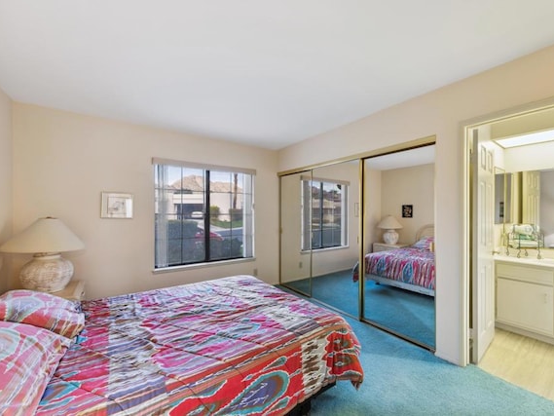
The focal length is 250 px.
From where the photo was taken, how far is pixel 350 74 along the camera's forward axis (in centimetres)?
211

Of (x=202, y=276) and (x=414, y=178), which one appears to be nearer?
(x=414, y=178)

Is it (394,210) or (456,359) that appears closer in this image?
(456,359)

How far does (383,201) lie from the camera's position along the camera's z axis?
3004 millimetres

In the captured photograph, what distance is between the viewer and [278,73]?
211cm

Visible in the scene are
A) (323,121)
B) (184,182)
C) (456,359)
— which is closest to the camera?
(456,359)

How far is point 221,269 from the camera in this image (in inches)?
160

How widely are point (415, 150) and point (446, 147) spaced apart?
34 cm

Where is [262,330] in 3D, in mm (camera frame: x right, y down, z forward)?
(-96, 835, 1718)

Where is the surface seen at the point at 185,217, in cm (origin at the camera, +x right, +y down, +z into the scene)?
(-136, 15, 384)

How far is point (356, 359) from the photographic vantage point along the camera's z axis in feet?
5.94

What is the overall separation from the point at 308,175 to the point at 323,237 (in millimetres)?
1030

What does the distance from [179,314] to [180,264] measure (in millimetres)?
1842

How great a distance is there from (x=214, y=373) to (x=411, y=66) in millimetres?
2518

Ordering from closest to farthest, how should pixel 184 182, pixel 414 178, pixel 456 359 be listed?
pixel 456 359, pixel 414 178, pixel 184 182

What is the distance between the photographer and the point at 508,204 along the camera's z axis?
120 inches

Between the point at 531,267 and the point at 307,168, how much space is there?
295 centimetres

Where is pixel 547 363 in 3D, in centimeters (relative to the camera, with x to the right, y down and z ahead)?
(244, 140, 216)

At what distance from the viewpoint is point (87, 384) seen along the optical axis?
1209 mm

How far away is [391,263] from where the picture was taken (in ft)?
9.84

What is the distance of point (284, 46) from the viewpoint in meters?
1.76

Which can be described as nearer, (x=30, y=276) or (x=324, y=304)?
(x=30, y=276)

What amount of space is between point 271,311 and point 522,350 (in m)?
2.57
